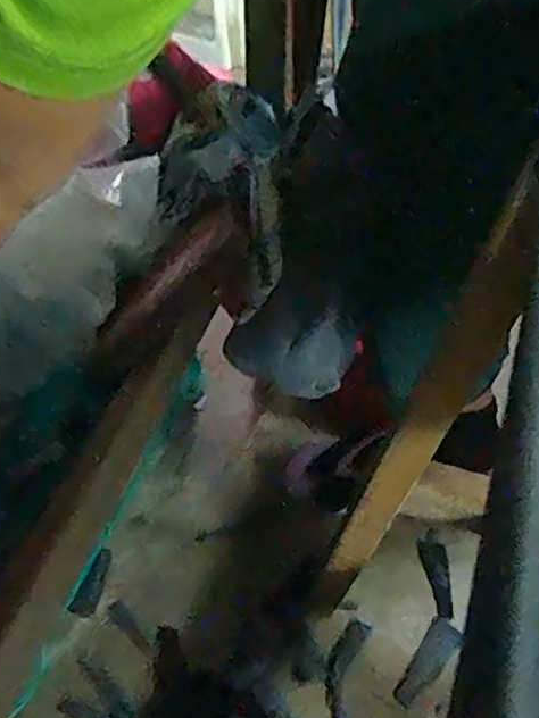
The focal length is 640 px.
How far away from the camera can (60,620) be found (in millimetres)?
624

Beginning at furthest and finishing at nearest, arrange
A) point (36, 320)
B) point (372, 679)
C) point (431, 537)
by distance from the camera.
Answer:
point (431, 537) > point (372, 679) > point (36, 320)

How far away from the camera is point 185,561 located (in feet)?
2.22

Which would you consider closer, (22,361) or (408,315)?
(22,361)

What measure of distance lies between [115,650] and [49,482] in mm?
194

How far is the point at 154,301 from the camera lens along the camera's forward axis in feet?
1.79

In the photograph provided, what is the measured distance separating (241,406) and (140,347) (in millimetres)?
305

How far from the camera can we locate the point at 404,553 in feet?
2.17

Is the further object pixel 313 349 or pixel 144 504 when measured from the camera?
pixel 144 504

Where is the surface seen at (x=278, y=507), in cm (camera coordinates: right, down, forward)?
(1.0, 17.0, 71.8)

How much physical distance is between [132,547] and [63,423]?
0.733 feet

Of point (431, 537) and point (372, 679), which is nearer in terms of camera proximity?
point (372, 679)

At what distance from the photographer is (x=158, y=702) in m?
0.56

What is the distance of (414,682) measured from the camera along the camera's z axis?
56.7 centimetres

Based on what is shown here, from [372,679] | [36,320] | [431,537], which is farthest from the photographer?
[431,537]

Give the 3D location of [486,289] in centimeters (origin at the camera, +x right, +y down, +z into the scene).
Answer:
(20.5, -6.5, 60.3)

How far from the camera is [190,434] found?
0.81m

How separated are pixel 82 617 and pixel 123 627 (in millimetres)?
43

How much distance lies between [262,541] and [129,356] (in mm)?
262

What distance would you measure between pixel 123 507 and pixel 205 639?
196mm

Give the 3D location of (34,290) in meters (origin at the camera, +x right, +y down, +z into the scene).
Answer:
(-0.168, -0.046, 0.506)

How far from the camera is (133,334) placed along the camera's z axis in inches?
21.48

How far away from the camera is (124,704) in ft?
1.83
